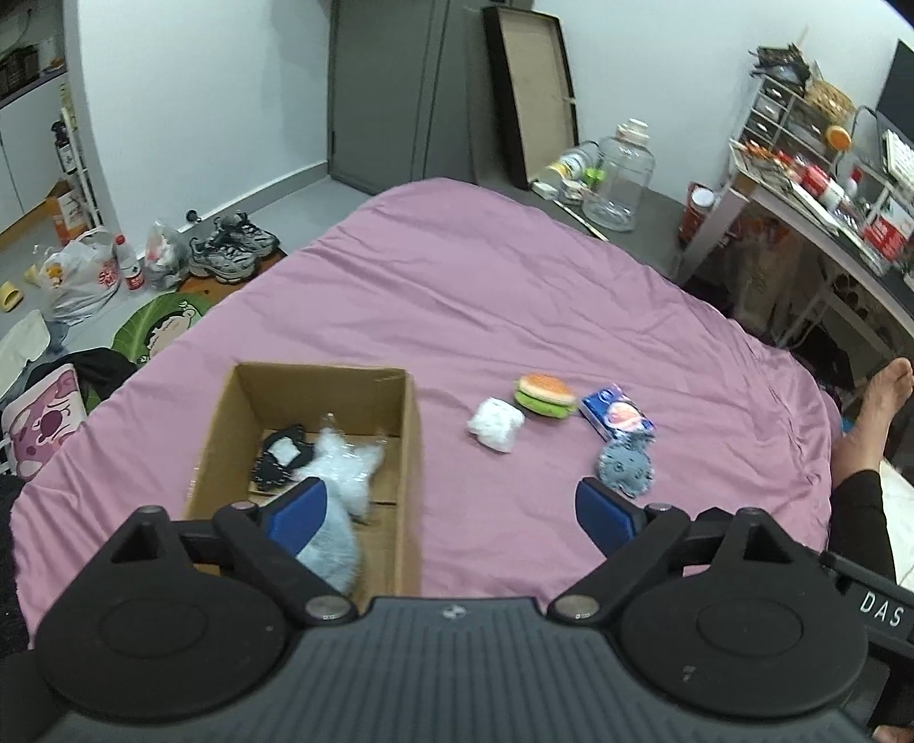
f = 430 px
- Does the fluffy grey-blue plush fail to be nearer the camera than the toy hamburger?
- no
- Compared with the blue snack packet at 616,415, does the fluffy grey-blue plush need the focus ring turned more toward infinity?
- no
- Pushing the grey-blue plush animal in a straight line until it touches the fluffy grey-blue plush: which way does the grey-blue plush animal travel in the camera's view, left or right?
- left
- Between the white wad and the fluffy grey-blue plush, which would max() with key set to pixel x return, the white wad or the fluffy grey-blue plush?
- the white wad
